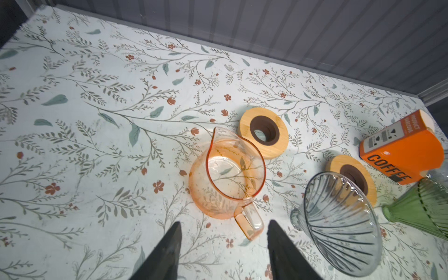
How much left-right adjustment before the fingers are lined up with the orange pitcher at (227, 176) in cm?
right 0.9 cm
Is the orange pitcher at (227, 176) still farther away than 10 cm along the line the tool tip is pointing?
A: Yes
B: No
A: Yes
